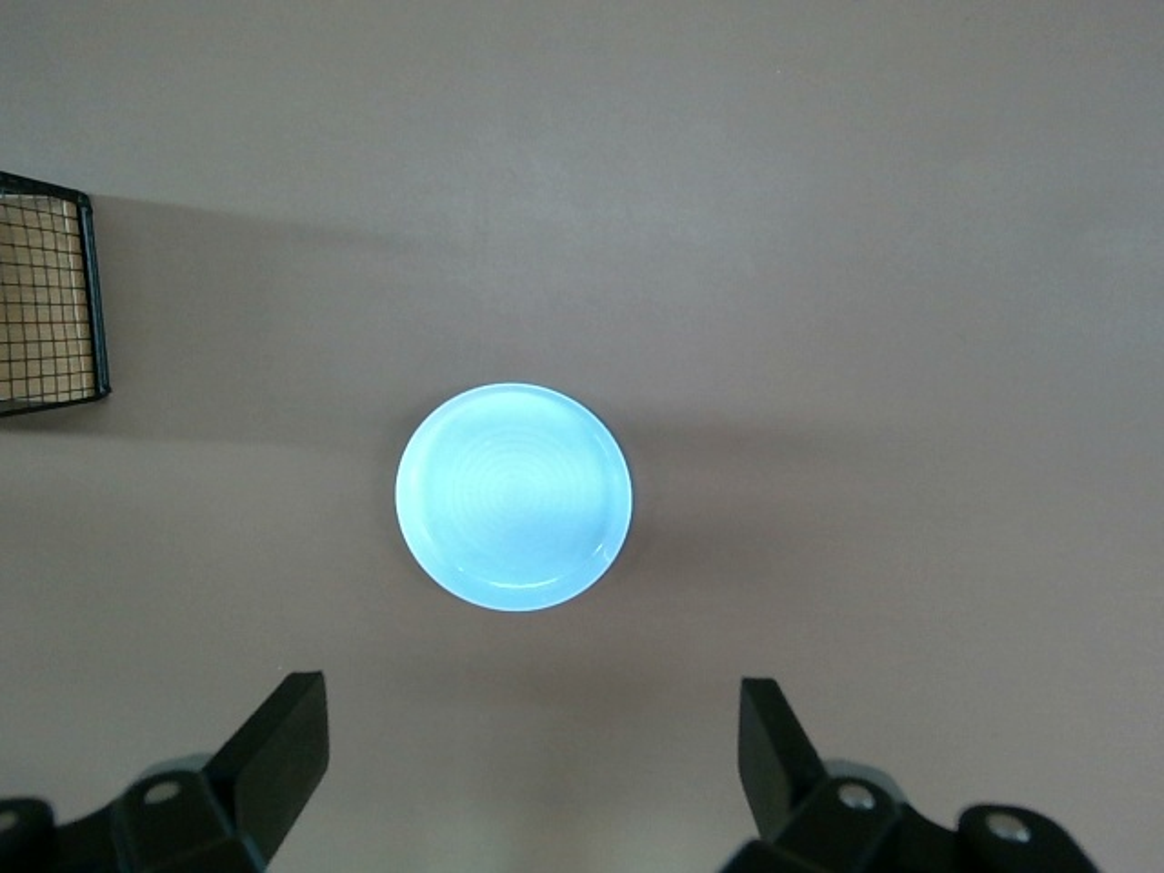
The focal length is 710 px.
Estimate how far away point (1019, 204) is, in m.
0.526
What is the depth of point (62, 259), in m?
0.512
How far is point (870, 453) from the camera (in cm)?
56.2
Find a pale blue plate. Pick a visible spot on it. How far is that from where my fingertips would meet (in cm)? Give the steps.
Where the fingertips would meet: at (540, 695), depth ≈ 16.4 cm
Pale blue plate: at (511, 481), depth ≈ 57.0 cm
Forward = object depth − fingertip depth = 57.0 − 16.4 = 40.6 cm
Right of the fingertips ≈ -4.9 cm
Down from the fingertips ≈ -2.6 cm
Straight-line distance = √(forward² + right² + down²) = √(40.6² + (-4.9)² + (-2.6)²) = 41.0 cm
